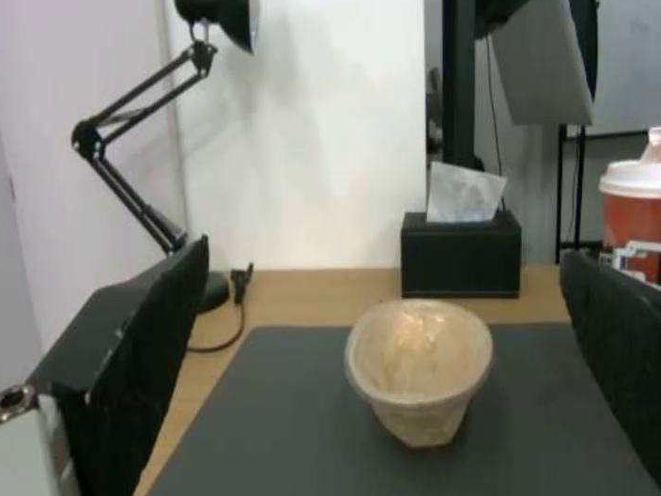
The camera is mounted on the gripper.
The camera sees pixel x=345, y=147 at a depth of 36.7 in.
Relative to the camera, pixel x=620, y=309 sits at a depth of 4.2 in.
From the camera's viewpoint, the closer of pixel x=561, y=189 and pixel x=347, y=61 is pixel x=347, y=61.
The distance between the lens and pixel x=162, y=488 is 17.1 in.
The camera's distance to pixel x=311, y=212 comes out to 38.0 in.
Pixel x=385, y=61 is at a depth of 35.1 in.
